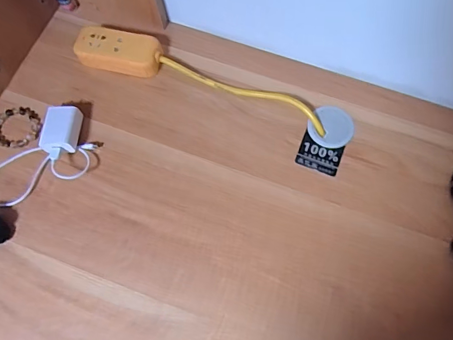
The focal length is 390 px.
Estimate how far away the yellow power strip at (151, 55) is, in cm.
56.7
